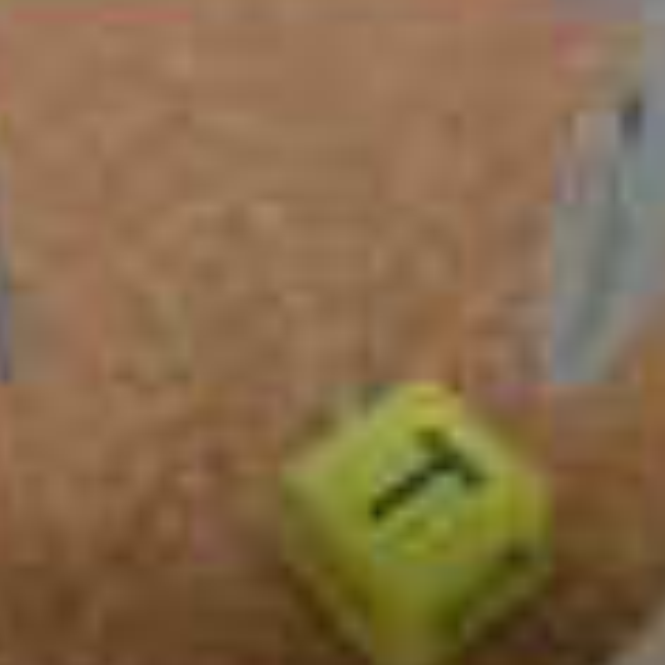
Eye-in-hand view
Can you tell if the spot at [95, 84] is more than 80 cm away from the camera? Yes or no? No.
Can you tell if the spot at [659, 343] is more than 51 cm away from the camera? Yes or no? No.
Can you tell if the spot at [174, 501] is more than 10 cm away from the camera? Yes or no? Yes.
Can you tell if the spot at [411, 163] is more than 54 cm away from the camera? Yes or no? No.
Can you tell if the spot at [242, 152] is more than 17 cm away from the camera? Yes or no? Yes.
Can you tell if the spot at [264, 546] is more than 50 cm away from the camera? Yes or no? No.
